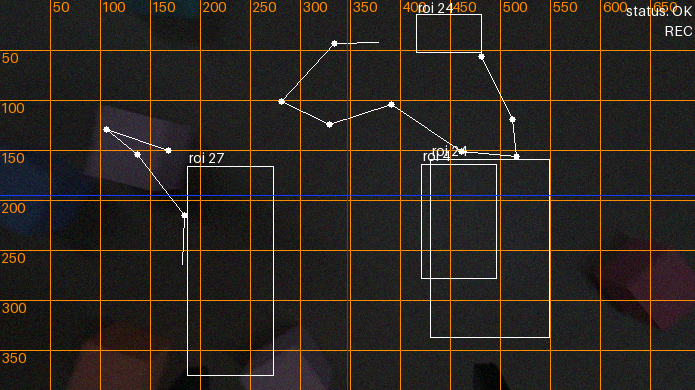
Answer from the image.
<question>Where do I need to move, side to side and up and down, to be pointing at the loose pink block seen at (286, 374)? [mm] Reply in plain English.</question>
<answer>Roughly 64 millimetres to the left and 118 millimetres down.</answer>
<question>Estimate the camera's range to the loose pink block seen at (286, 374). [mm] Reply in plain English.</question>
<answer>About 401 millimetres from the camera.</answer>
